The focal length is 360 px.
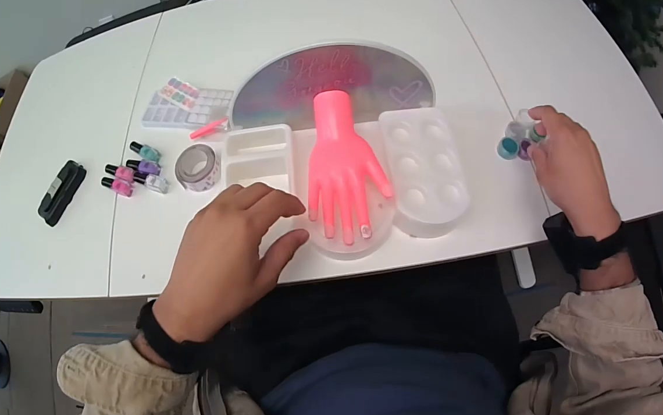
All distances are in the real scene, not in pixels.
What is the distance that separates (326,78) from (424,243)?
220mm

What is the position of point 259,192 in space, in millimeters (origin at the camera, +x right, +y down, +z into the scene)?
(-63, -13, 307)

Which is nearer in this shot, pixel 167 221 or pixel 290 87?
pixel 290 87

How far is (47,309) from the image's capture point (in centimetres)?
114.6

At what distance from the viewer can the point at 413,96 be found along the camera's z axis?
0.414m

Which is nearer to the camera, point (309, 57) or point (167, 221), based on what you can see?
point (309, 57)

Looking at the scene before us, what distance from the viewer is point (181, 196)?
0.456 metres

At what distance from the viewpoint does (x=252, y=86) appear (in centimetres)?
37.0

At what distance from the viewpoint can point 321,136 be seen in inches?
15.67

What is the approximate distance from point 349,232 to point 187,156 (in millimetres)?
250

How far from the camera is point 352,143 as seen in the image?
0.392 metres

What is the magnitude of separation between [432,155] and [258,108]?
0.216 m

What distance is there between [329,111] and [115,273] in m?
0.359

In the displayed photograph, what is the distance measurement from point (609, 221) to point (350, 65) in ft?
1.055

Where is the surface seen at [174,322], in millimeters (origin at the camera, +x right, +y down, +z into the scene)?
(-125, 91, 254)

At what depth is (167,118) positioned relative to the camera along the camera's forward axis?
508 millimetres

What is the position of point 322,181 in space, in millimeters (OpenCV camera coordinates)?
(-10, -28, 382)

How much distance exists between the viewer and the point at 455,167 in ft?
1.339

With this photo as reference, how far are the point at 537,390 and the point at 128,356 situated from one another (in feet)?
1.609

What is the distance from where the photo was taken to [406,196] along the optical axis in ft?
1.309
